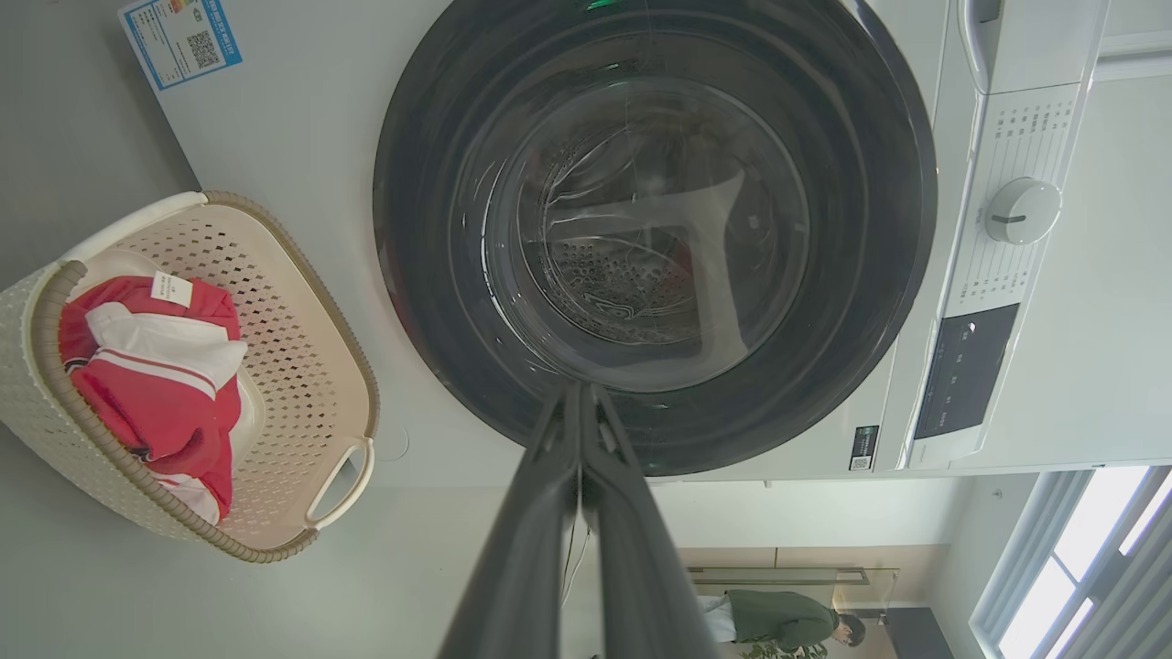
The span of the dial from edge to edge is 46 mm.
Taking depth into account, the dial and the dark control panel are 146 mm apart.
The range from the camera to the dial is 320 mm.
